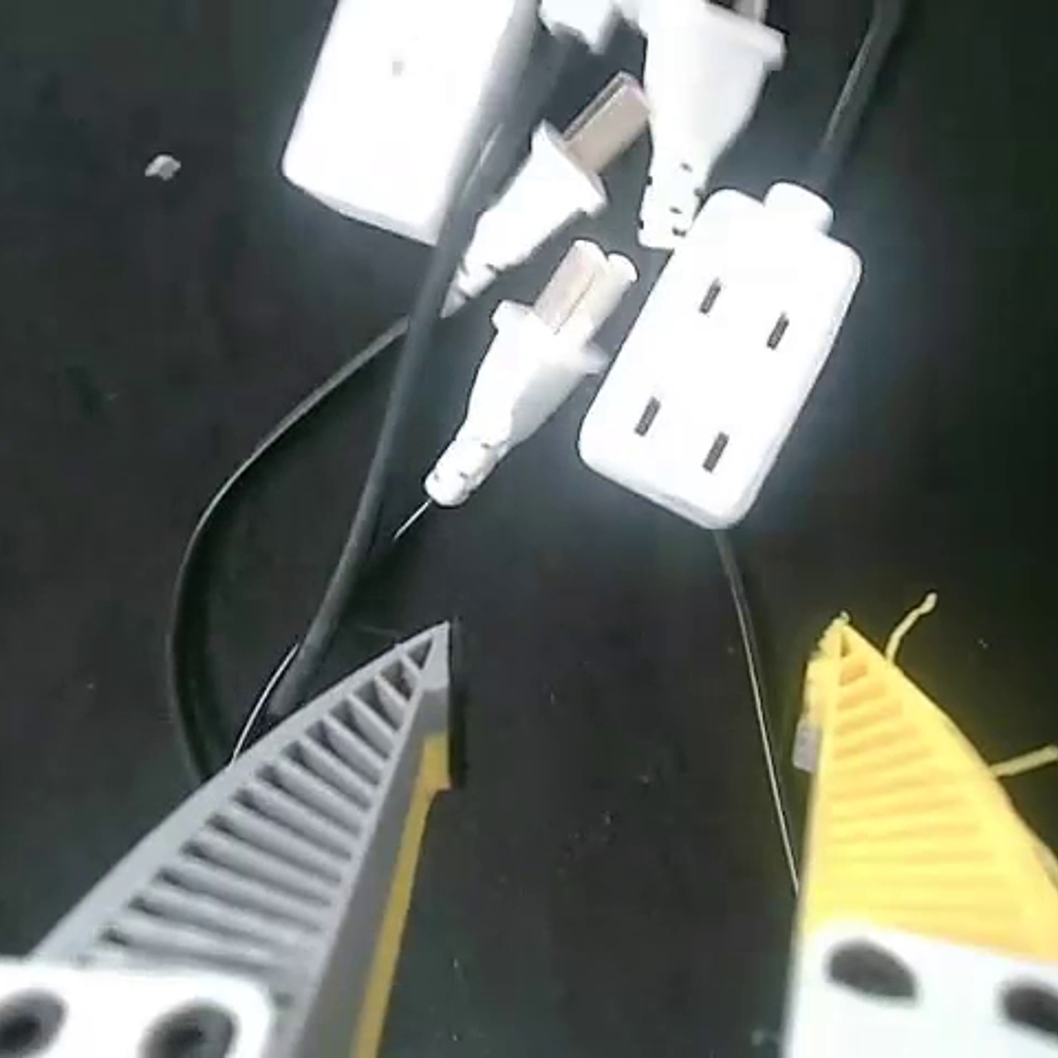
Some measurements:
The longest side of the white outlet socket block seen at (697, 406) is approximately 2.2 inches.
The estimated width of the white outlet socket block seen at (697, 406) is 1.1 inches.
